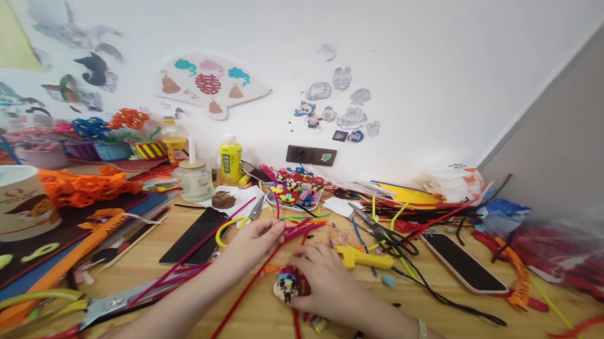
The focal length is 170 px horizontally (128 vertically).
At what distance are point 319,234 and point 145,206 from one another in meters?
0.407

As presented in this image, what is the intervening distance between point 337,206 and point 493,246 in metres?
0.389

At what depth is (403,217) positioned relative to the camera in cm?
49.5

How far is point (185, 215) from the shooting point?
0.424 metres

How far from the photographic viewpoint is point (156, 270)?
0.993 feet

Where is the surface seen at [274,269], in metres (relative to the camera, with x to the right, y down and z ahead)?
(-0.047, 0.229, 0.324)

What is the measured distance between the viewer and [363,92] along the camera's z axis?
47.9 centimetres

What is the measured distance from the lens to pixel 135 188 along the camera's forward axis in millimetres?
423

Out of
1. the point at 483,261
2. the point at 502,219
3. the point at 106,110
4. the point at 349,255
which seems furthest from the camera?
the point at 106,110

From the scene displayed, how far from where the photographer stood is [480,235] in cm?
47.6

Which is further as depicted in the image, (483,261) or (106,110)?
(106,110)

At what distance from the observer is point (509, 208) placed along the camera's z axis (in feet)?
1.529

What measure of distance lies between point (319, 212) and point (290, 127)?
1.154 ft

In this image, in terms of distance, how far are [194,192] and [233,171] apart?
140 mm

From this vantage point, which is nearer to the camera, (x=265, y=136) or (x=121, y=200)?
(x=121, y=200)

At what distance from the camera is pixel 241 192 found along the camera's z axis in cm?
51.4

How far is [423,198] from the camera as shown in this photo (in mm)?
625

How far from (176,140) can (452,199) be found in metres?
0.912

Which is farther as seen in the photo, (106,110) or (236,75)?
(106,110)

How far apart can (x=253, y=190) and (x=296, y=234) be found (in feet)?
0.670

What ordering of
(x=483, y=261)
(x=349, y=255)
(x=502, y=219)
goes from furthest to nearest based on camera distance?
(x=502, y=219) > (x=483, y=261) > (x=349, y=255)

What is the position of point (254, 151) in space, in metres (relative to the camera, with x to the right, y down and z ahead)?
(-0.166, -0.089, 0.614)

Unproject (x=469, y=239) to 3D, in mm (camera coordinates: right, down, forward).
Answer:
(434, 237, 465)
